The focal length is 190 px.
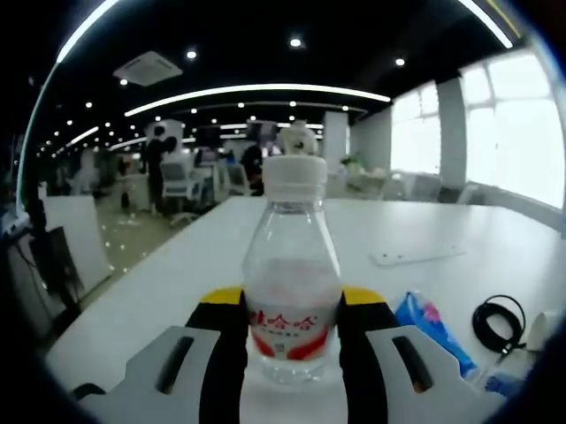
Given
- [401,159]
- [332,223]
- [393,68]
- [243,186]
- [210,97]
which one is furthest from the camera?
[210,97]

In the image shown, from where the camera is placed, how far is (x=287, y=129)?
2.35 metres

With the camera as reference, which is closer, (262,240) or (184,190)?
(262,240)

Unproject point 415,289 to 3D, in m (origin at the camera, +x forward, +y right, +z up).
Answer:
(0.223, 0.193, -0.127)

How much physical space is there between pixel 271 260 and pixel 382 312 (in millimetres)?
57

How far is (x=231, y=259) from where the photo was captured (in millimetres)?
322

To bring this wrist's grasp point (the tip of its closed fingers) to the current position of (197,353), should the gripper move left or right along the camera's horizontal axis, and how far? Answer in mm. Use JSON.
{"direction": "left", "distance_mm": 31}

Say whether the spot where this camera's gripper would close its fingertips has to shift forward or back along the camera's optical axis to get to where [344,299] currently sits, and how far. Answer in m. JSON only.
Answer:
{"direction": "back", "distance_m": 0.037}

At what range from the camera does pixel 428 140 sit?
8.395 feet

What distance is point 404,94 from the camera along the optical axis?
3038mm

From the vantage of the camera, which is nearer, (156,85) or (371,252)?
(371,252)

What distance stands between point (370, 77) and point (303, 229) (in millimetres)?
4298

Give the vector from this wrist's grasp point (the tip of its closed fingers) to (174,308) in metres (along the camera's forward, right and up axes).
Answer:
(0.056, -0.146, -0.079)

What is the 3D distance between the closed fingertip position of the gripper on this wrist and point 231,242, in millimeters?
300

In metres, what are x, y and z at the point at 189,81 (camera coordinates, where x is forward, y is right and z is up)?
(2.798, -2.068, 2.578)

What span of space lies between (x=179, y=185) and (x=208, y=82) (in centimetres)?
245.5

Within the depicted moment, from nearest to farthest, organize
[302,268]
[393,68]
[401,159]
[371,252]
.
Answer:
[302,268] → [371,252] → [393,68] → [401,159]

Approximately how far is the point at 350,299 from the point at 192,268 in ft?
0.94

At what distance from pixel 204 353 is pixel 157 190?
3262mm

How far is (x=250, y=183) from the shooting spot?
7.349 ft

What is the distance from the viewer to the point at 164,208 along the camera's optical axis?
101.11 inches

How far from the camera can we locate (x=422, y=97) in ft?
8.16

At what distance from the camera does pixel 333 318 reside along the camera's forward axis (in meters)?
0.09

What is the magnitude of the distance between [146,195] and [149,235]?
139.1 cm

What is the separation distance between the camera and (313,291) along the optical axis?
7.7cm

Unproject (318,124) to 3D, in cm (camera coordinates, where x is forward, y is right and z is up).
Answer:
(522.0, 84.6, 247.2)
